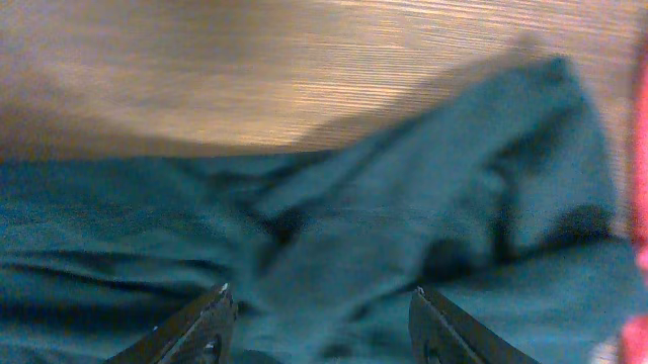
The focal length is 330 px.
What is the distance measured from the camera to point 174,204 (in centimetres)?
22.7

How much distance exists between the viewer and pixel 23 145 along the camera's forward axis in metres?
0.239

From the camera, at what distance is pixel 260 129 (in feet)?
0.728

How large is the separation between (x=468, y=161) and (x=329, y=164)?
0.085m

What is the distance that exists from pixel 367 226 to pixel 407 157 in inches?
1.97

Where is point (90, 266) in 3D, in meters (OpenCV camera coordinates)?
(-0.165, 0.061, 0.233)

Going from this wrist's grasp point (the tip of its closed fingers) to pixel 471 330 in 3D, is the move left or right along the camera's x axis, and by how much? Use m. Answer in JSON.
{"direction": "right", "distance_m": 0.031}

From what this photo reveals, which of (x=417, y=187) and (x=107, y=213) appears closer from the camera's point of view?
(x=417, y=187)

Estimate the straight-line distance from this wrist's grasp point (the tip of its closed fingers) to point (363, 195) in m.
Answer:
0.119

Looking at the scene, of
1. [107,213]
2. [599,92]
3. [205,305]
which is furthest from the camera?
[107,213]

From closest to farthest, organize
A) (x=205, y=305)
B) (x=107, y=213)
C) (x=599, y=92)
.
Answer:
1. (x=205, y=305)
2. (x=599, y=92)
3. (x=107, y=213)

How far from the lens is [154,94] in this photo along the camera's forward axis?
229mm

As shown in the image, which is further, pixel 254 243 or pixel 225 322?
pixel 254 243

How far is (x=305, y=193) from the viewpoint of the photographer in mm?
215

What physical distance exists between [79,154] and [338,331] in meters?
0.220

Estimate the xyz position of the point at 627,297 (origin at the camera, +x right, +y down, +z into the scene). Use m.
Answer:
(0.168, 0.064, 0.179)

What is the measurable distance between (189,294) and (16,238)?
0.436ft

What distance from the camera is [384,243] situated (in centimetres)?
20.4

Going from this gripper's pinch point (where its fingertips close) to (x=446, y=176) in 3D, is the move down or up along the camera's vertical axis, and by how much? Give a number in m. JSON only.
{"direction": "up", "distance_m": 0.038}

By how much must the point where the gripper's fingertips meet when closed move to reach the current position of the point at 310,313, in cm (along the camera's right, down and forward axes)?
(-0.7, 4.8, 11.1)

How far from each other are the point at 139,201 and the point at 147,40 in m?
0.113

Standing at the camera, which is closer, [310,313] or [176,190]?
[310,313]

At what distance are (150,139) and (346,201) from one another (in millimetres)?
144

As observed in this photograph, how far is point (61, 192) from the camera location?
0.767 feet

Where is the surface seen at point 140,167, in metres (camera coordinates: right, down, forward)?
(-0.127, -0.010, 0.230)

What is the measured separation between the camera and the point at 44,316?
0.769 feet

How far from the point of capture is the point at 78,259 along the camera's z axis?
23.4 centimetres
